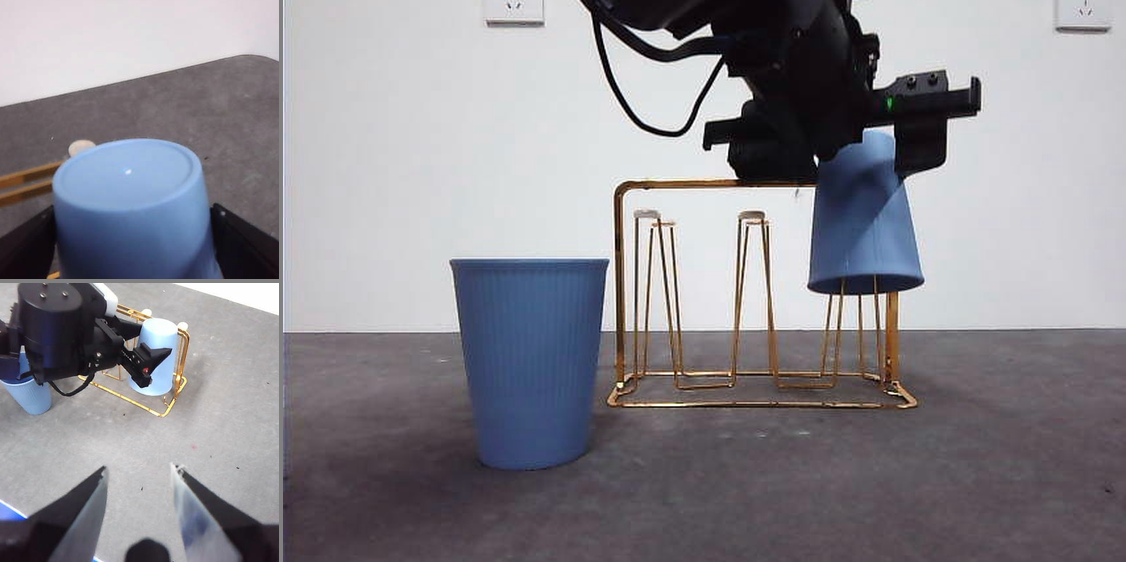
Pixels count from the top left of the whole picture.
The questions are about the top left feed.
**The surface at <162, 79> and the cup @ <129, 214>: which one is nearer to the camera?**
the cup @ <129, 214>

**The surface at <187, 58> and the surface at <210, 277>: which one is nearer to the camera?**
the surface at <210, 277>

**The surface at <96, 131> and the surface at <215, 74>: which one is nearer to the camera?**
the surface at <96, 131>

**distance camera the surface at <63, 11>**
~21.5 in

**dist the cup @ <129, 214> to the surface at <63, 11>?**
~20.6 in

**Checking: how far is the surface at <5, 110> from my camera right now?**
~24.0 in

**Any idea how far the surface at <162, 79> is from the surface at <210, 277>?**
~24.9 in

